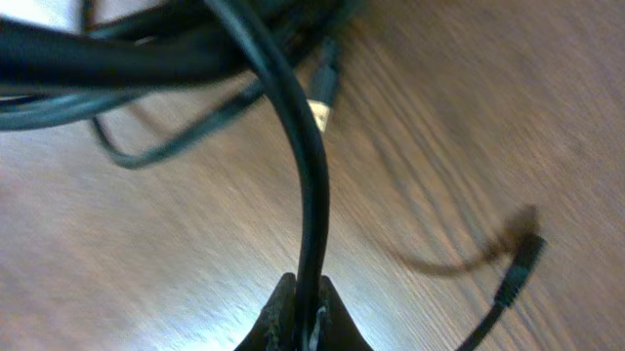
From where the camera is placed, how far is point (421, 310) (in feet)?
0.592

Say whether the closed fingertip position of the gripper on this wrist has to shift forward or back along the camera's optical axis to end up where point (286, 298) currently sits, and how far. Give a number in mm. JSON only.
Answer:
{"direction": "back", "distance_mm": 19}

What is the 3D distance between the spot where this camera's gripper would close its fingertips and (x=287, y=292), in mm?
17

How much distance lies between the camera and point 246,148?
0.170 meters

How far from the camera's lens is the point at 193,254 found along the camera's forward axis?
0.594 ft

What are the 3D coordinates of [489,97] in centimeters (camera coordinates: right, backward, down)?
(9.2, -16.0, -3.9)

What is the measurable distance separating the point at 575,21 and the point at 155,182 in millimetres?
230

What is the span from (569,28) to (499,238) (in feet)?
0.361

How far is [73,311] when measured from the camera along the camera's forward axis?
19.1cm

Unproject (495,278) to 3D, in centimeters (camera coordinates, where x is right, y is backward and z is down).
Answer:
(10.4, -17.5, 5.8)

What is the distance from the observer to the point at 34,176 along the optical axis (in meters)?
0.178

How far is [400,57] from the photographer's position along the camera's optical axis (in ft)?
0.520

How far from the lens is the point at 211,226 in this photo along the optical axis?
0.178 meters

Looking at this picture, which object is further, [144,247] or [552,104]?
[144,247]

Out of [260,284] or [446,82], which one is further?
[260,284]

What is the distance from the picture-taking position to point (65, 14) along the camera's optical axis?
0.162m

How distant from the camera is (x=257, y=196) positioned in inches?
6.84

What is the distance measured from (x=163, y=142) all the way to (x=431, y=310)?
0.580 feet

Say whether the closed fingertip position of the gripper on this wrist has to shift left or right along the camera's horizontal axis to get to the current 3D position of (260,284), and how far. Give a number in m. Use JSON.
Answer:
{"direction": "left", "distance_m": 0.028}

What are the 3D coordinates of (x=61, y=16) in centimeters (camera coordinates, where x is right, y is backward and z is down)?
(-12.8, -16.2, -8.2)

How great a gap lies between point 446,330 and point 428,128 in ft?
0.383

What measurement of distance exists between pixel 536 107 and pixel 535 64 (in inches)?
0.83

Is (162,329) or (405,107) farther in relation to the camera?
(162,329)

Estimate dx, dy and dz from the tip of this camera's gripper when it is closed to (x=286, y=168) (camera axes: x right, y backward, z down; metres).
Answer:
(-0.012, -0.076, -0.038)

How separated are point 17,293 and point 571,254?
12.68 inches
